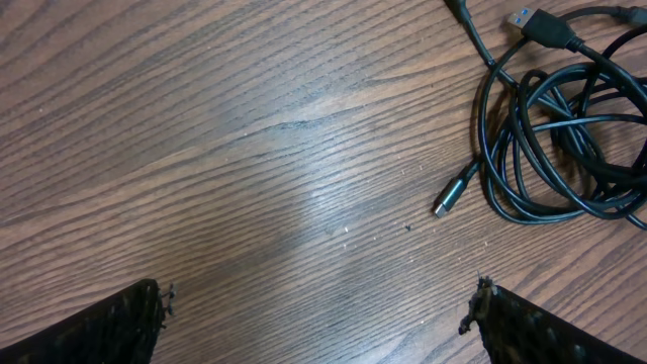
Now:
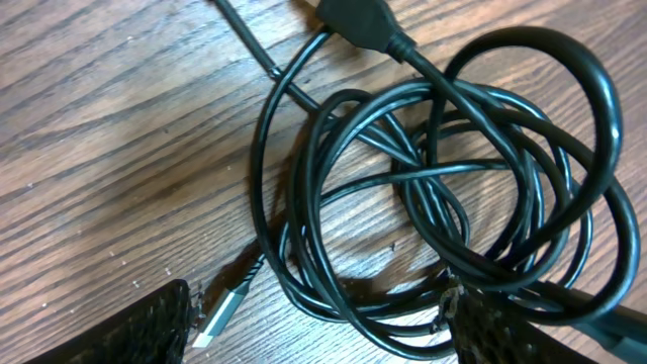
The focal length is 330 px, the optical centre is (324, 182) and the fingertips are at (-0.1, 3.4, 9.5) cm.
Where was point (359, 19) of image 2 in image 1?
[550, 32]
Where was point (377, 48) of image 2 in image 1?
[560, 46]
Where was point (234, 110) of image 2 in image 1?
[466, 80]
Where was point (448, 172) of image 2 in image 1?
[594, 121]
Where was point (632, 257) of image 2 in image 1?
out of view
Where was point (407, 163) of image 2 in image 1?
[566, 115]
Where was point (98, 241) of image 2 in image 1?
[389, 141]
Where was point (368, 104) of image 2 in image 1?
[546, 79]
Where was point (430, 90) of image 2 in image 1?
[586, 71]
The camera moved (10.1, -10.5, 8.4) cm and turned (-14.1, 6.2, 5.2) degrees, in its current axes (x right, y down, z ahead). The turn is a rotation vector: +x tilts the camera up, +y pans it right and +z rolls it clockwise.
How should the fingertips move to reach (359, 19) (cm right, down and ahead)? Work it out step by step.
Same point in image 1: (550, 32)
Lens distortion: small
Without the rotation = (550, 32) rotated by (14.1, -6.2, -5.2) degrees = (513, -87)
Shift in x = 513 - 359 = 154 px
Pixels from centre = 513 - 324 = 189 px
Depth = (focal length * move right - pixels from centre * move ahead) / shift = (330 * 10.1 - 189 * 8.4) / 154 = (3333 - 1587.6) / 154 = 1745.4 / 154 = 11.3 cm
Right of the camera = (x - centre x) * depth / focal length = (359 - 324) * 11.3 / 330 = 1.2 cm
Down from the camera = (y - centre y) * depth / focal length = (19 - 182) * 11.3 / 330 = -5.6 cm
From the fingertips = (right, down, depth) - fingertips = (1.2, -5.6, 11.3) - (-0.1, 3.4, 9.5) = (1.3, -9.0, 1.8) cm
Would the fingertips close on that exact spot? no
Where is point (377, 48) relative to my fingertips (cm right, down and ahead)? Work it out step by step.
Same point in image 1: (560, 46)
Lens distortion: small
Without the rotation = (560, 46) rotated by (14.1, -6.2, -5.2) degrees = (522, -70)
Shift in x = 522 - 377 = 145 px
Pixels from centre = 522 - 324 = 198 px
Depth = (focal length * move right - pixels from centre * move ahead) / shift = (330 * 10.1 - 198 * 8.4) / 145 = (3333 - 1663.2) / 145 = 1669.8 / 145 = 11.5 cm
Right of the camera = (x - centre x) * depth / focal length = (377 - 324) * 11.5 / 330 = 1.8 cm
Down from the camera = (y - centre y) * depth / focal length = (48 - 182) * 11.5 / 330 = -4.7 cm
From the fingertips = (right, down, depth) - fingertips = (1.8, -4.7, 11.5) - (-0.1, 3.4, 9.5) = (1.9, -8.1, 2.0) cm
Would the fingertips close on that exact spot? no
